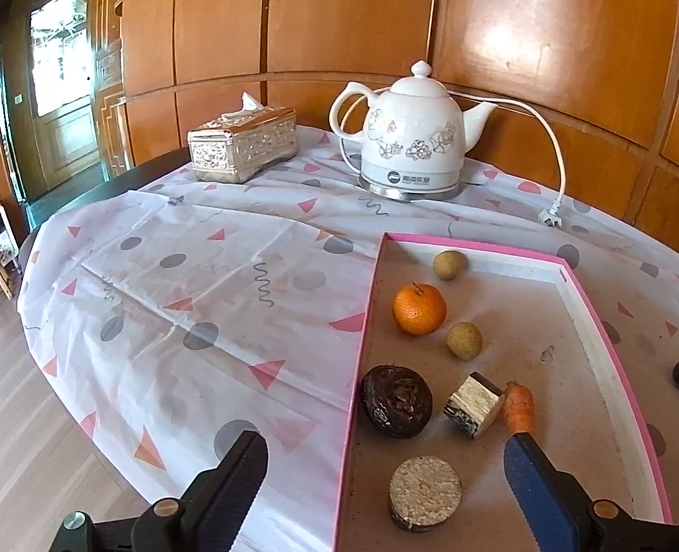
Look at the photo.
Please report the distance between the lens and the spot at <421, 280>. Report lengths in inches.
I'd estimate 12.4 inches.
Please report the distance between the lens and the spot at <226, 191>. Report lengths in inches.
I'd estimate 20.3 inches.
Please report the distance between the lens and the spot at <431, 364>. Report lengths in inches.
I'd estimate 9.3 inches.
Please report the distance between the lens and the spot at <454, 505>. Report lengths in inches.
I'd estimate 5.1 inches.
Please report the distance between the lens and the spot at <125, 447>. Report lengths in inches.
I'd estimate 8.0 inches.
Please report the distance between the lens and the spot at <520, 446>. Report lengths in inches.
I'd estimate 3.4 inches.
